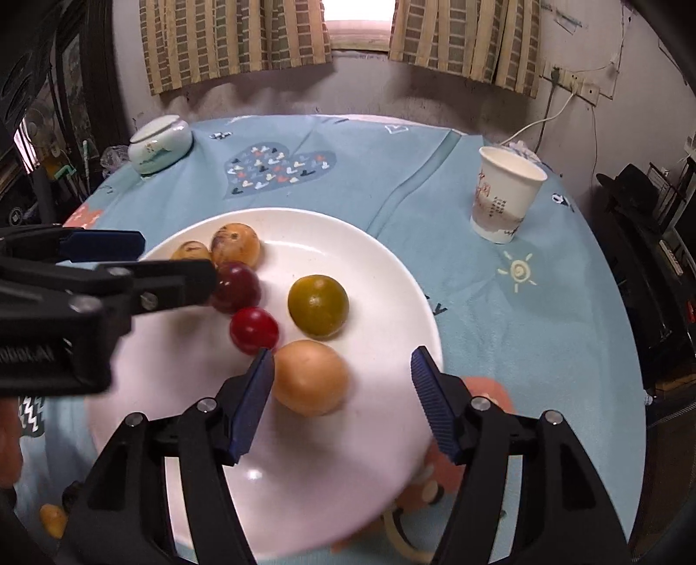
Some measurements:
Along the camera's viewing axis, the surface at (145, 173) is 367 mm out.
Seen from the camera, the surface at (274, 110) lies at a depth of 879 mm.
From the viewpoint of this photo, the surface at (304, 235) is 218 mm away.
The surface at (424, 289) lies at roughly 206 mm from the camera.
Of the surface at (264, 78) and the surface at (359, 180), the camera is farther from the surface at (264, 78).
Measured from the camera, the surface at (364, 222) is 255 mm away.
